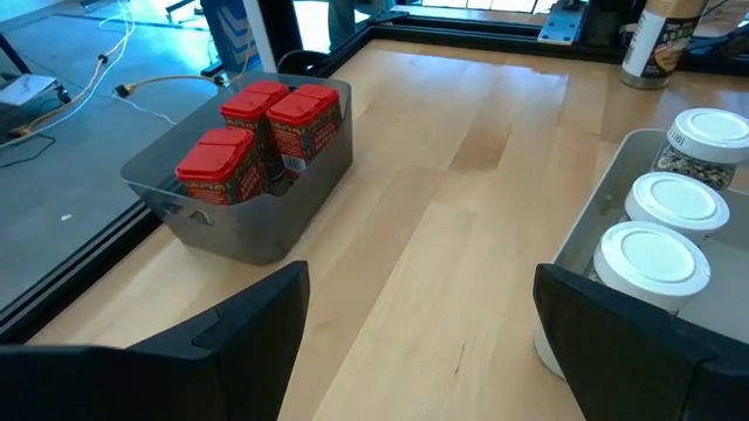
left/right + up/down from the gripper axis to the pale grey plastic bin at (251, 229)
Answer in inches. 4.4 inches left / 2.3 inches down.
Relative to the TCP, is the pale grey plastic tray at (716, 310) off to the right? Yes.
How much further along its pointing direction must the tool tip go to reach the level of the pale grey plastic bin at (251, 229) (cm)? 18.0 centimetres.
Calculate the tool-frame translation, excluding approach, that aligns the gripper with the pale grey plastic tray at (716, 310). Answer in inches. 9.2 inches right / 4.0 inches down.
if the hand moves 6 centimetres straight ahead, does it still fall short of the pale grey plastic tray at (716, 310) Yes.
